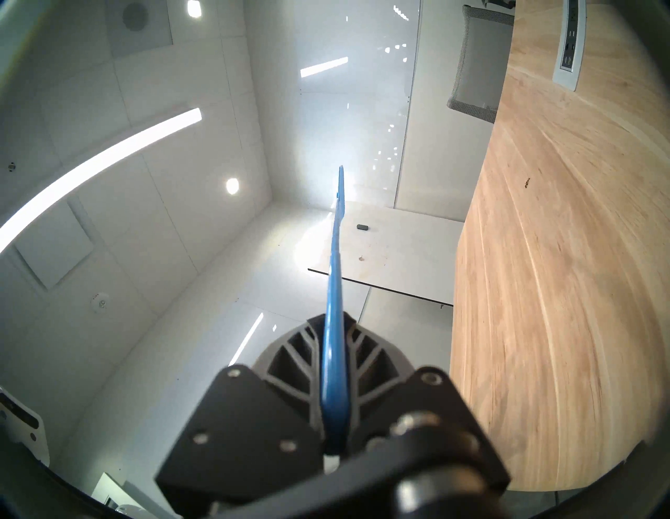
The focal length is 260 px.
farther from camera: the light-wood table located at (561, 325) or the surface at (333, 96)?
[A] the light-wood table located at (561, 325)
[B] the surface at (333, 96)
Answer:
B
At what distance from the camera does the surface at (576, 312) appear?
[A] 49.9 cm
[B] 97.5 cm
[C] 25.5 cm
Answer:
C
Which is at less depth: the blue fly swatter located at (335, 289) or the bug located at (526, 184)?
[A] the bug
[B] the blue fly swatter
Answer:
B
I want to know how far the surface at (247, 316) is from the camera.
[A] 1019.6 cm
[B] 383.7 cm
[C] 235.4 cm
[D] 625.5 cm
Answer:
C
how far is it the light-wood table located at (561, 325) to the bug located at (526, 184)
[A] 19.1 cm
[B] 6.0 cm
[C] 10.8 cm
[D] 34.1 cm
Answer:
D
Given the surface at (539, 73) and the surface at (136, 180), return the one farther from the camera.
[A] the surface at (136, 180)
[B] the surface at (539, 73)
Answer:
A
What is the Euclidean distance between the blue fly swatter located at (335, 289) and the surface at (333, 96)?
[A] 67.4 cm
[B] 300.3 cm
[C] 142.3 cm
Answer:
B
